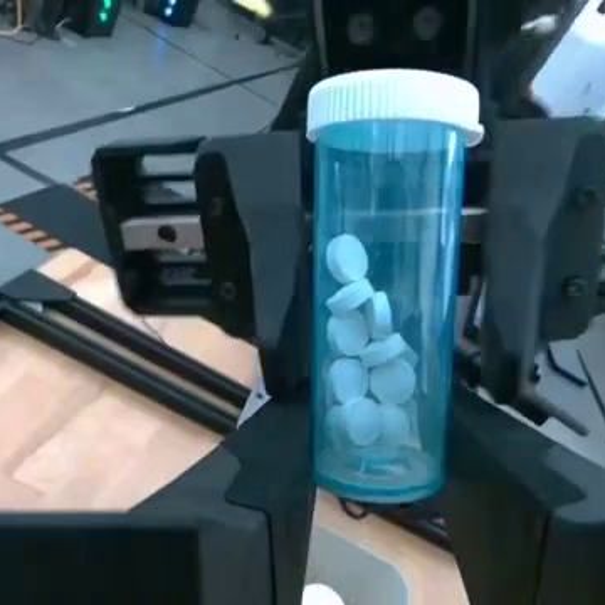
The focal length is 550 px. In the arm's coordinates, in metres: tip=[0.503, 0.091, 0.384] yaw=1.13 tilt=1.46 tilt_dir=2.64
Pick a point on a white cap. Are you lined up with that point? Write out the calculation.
White cap: pixel (377, 93)
Going straight down, the gripper lands: below the image
Error right in the image ≈ -0.028 m
Error up in the image ≈ 0.002 m
Image right, in the arm's axes = (cos(yaw), sin(yaw)) = (cos(1.13), sin(1.13)) = (0.427, 0.904)
Image up, in the arm's axes = (-sin(yaw), cos(yaw)) = (-0.904, 0.427)
Move = error right × image right + error up × image up = -0.028 × (0.427, 0.904) + 0.002 × (-0.904, 0.427) = (-0.014, -0.024) m
Goal = tip + move = (0.503, 0.091) + (-0.014, -0.024) = (0.489, 0.067) m
Length of the move = √((-0.014)² + (-0.024)²) = 0.028 m
Lined up (within 0.02 m)? 0.028 ≥ 0.02, so no
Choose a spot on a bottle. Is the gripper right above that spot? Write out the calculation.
Bottle: pixel (395, 126)
Going straight down, the gripper lands: below the image
Error right in the image ≈ -0.023 m
Error up in the image ≈ 0.000 m
Image right, in the arm's axes = (cos(yaw), sin(yaw)) = (cos(1.13), sin(1.13)) = (0.427, 0.904)
Image up, in the arm's axes = (-sin(yaw), cos(yaw)) = (-0.904, 0.427)
Move = error right × image right + error up × image up = -0.023 × (0.427, 0.904) + 0.000 × (-0.904, 0.427) = (-0.010, -0.021) m
Goal = tip + move = (0.503, 0.091) + (-0.010, -0.021) = (0.493, 0.070) m
Length of the move = √((-0.010)² + (-0.021)²) = 0.023 m
Lined up (within 0.02 m)? 0.023 ≥ 0.02, so no
